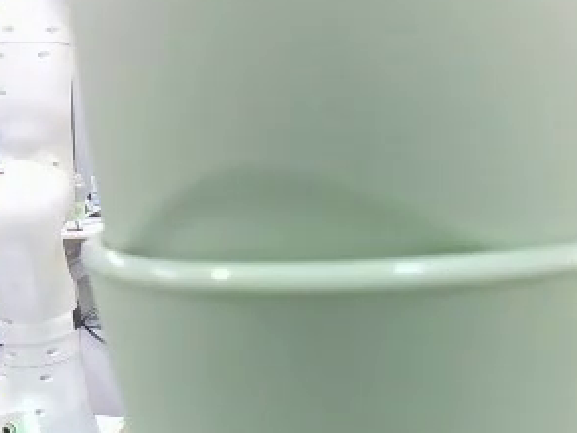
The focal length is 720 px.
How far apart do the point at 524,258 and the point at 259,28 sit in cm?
3.1

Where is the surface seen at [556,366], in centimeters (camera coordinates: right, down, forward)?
(2.6, 1.4, 6.3)

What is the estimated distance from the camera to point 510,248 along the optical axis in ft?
0.204

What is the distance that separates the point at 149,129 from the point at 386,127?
0.024m

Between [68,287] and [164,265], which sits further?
[68,287]

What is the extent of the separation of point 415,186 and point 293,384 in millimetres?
21

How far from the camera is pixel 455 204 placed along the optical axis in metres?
0.062

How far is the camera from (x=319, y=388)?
0.064 m

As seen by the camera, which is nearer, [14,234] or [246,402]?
[246,402]

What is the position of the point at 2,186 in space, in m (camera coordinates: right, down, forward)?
(-0.337, -0.044, 0.792)

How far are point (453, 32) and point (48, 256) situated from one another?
0.833 metres

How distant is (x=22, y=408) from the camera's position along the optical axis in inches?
33.08

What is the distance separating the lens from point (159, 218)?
0.232 ft

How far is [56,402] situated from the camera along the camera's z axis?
0.853 metres

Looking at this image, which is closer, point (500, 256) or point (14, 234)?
point (500, 256)

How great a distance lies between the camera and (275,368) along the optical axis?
6.4 centimetres

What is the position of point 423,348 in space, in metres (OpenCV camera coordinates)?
(0.012, 0.012, 0.061)

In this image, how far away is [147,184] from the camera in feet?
0.232

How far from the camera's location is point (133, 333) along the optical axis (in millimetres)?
73

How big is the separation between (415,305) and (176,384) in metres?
0.027
